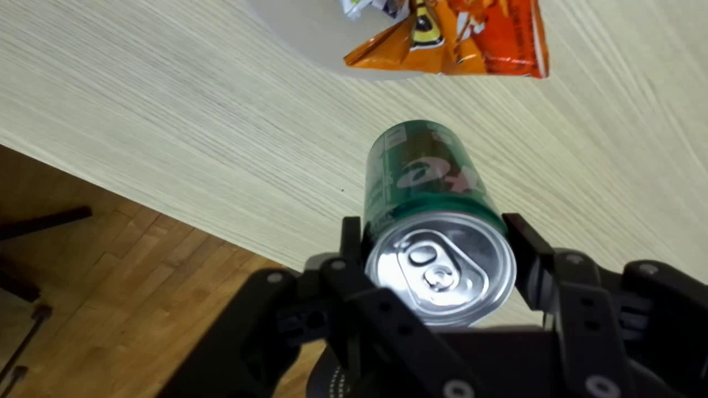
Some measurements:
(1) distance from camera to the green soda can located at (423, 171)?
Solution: Somewhere near 15.5 centimetres.
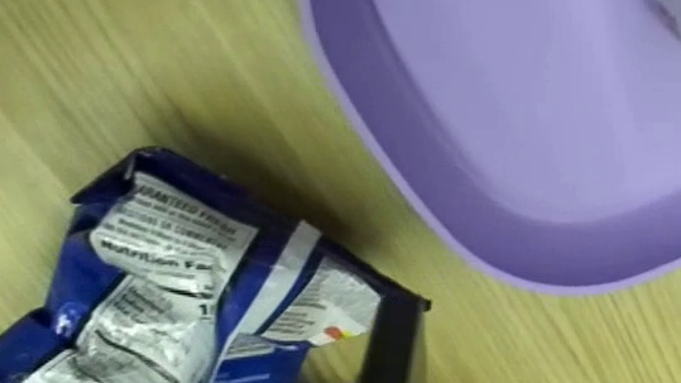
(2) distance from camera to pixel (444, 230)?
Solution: Somewhere near 32.3 centimetres.
